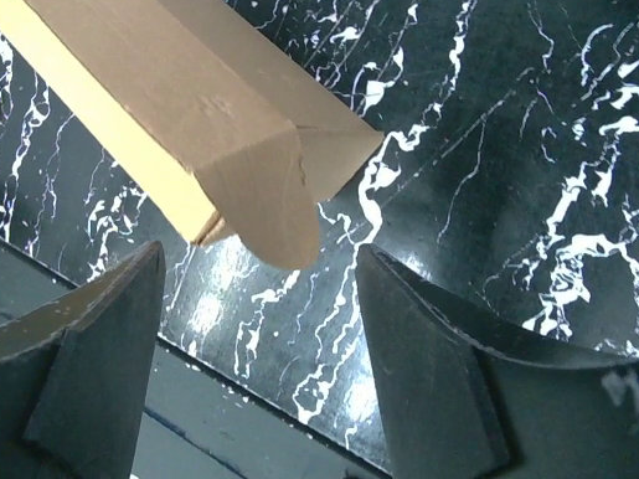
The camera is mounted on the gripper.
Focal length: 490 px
Prompt: What lateral offset separates the cardboard at (x=218, y=125) from the gripper's fingertips in cm? Positive means right.
Response: -1.4

